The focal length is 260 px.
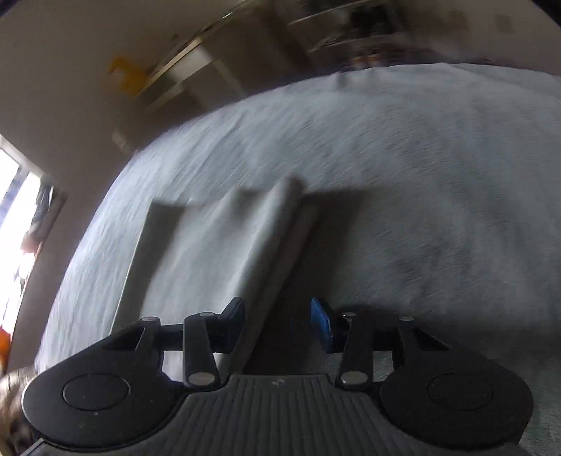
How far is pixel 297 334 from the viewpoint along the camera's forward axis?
6.11 inches

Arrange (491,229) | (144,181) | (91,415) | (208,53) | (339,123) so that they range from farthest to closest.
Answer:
(208,53) > (144,181) > (339,123) > (491,229) > (91,415)

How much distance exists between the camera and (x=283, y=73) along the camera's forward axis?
1158 millimetres

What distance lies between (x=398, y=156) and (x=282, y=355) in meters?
0.17

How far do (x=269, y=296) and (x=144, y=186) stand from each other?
45.4 centimetres

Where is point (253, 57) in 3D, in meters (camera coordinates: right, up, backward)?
(-0.116, 0.871, -1.016)

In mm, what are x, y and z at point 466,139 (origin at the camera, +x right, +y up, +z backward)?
(144, 77, -152)

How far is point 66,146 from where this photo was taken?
108.5 centimetres

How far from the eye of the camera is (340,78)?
0.999ft

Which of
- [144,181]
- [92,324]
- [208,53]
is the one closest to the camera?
[92,324]

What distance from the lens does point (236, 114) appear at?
420 millimetres

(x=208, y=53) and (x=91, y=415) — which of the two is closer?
(x=91, y=415)

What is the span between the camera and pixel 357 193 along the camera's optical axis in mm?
184

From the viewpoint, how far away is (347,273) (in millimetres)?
158

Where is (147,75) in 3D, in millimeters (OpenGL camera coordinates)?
(-760, 960, -1163)

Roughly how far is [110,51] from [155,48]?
321 millimetres

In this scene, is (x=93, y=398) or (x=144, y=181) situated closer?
(x=93, y=398)

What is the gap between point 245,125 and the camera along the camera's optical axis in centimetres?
36.5

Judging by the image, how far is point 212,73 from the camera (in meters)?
0.97

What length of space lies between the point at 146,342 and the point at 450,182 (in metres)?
0.19

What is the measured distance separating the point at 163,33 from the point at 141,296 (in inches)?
69.69

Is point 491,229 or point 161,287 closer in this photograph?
point 491,229

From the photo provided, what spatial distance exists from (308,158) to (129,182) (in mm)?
573
